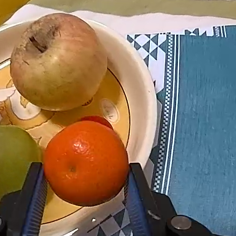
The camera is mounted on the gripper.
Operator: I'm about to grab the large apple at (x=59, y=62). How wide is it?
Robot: 6.7 cm.
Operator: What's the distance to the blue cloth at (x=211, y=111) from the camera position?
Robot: 19.0 cm.
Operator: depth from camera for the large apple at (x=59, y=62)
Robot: 17.0 cm.
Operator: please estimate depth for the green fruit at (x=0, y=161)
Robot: 15.4 cm.
